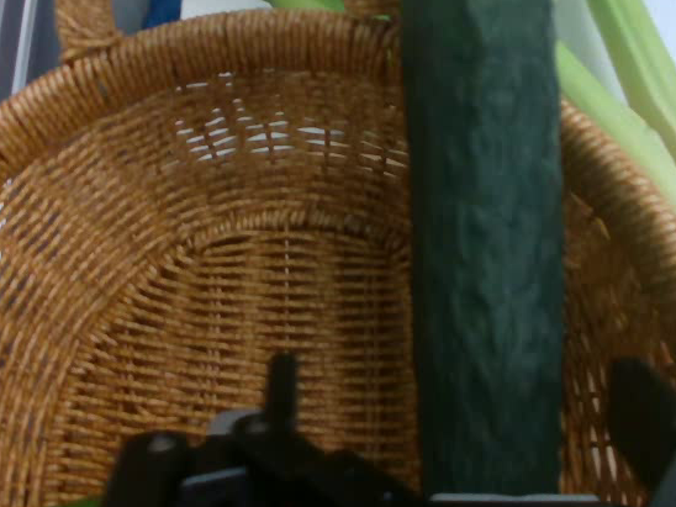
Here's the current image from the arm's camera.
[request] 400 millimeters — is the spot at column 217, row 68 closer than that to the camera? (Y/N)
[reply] Y.
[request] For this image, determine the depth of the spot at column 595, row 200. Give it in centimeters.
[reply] I'd say 20.7 centimeters.
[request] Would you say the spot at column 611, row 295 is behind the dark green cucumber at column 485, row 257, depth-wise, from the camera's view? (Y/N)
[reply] Y.
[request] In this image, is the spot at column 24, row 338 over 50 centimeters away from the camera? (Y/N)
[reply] N.
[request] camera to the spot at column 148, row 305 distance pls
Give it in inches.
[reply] Estimated at 11.2 inches.
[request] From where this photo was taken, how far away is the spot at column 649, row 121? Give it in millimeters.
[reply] Close to 260 millimeters.
